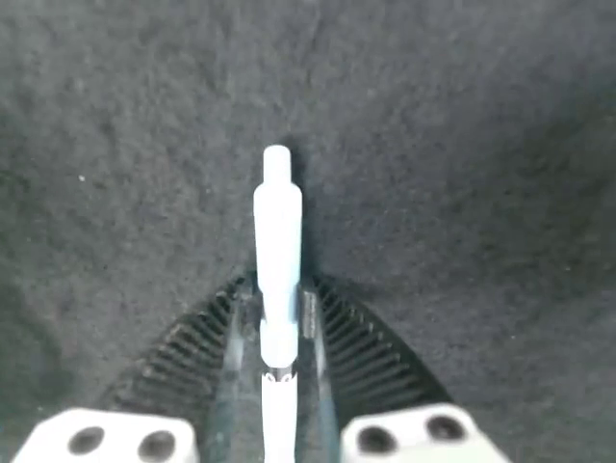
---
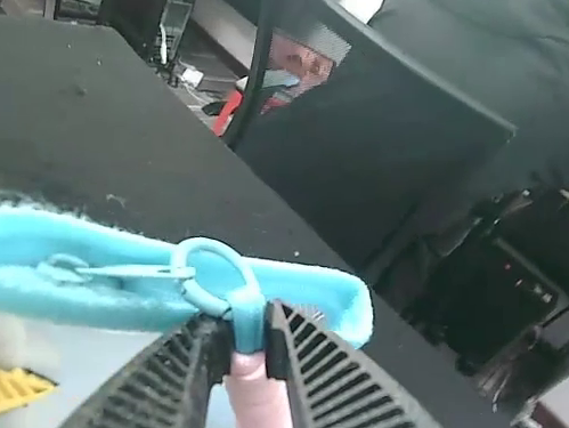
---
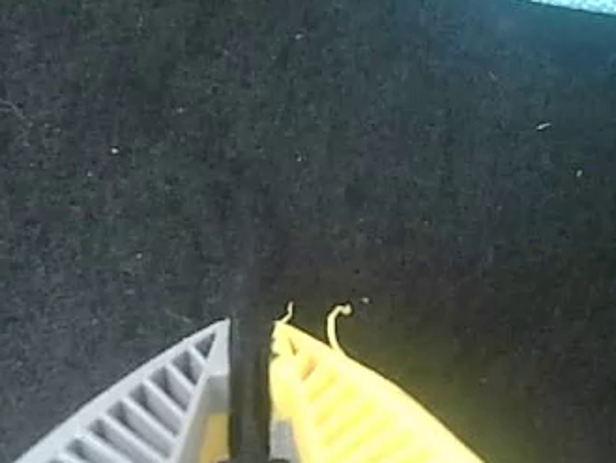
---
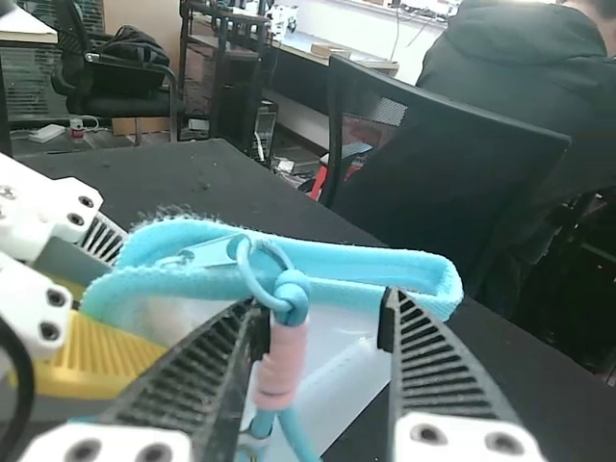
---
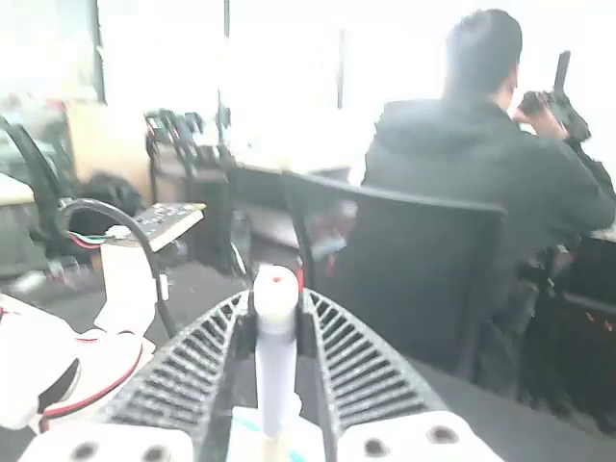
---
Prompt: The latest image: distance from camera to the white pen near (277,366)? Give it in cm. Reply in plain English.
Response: Approximately 13.2 cm.

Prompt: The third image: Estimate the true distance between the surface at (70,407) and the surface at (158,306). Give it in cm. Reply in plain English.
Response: About 2.6 cm apart.

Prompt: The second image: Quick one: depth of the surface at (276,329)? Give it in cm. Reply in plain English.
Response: 11.6 cm, roughly.

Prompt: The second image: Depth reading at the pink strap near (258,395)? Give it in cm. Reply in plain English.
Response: Roughly 13.5 cm from the viewpoint.

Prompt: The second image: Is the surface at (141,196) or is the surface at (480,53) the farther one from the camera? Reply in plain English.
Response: The surface at (480,53) is more distant.

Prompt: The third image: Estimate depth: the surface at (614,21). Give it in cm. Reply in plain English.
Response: I'd estimate 16.3 cm.

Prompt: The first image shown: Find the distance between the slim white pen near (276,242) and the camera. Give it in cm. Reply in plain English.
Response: Depth: 11.1 cm.

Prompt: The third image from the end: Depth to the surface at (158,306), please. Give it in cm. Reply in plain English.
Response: It's roughly 17.1 cm from the lens.

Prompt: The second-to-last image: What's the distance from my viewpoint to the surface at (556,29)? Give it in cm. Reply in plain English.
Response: Depth: 73.5 cm.

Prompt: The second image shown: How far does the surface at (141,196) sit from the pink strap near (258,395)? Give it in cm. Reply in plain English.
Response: They're about 36.4 cm apart.

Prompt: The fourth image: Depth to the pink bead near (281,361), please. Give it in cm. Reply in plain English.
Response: Its depth is about 13.7 cm.

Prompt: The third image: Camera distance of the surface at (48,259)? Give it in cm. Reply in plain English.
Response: Roughly 17.7 cm.

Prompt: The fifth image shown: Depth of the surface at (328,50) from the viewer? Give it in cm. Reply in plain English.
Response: 250.9 cm, roughly.

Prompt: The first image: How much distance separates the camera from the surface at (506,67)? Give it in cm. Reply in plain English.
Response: Roughly 8.6 cm from the viewpoint.

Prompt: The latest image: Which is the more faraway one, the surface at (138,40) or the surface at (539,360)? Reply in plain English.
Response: I think the surface at (138,40).

